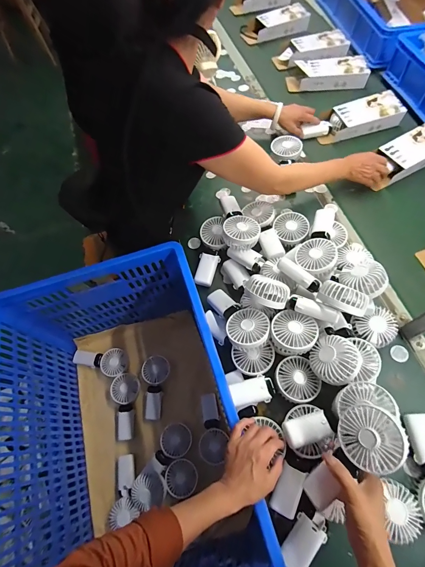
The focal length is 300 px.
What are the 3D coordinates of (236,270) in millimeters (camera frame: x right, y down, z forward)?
(56, -32, 705)

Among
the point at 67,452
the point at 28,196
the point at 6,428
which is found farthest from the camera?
the point at 28,196

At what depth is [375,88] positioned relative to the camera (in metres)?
0.985

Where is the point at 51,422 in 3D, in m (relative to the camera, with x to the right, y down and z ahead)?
(-0.399, 0.345, 0.733)

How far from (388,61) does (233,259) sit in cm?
86.7

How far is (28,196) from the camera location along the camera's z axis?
181.6 centimetres

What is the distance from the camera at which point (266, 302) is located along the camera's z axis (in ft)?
1.871

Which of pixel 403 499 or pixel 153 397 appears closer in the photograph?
pixel 403 499

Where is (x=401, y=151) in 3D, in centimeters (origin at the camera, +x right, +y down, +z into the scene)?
(49.8, -34.8, 77.9)

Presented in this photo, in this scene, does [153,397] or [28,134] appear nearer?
[153,397]

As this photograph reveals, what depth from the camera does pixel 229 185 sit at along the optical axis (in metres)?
0.866

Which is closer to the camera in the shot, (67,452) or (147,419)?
(67,452)

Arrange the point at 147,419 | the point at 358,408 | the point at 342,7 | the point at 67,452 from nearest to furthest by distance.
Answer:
1. the point at 358,408
2. the point at 67,452
3. the point at 147,419
4. the point at 342,7

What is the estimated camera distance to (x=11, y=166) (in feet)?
5.654

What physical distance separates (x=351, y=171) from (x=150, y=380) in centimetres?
79.9

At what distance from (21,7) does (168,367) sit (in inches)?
101.23

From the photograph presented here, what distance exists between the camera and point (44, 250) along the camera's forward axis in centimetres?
149.8

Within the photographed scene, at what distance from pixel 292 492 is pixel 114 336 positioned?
2.230ft

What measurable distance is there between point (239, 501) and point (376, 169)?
2.517 feet

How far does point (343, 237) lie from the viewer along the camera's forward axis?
27.47 inches

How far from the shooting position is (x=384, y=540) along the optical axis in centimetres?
38.1

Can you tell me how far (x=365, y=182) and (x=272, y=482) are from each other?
72.2 centimetres

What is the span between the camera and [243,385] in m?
0.583
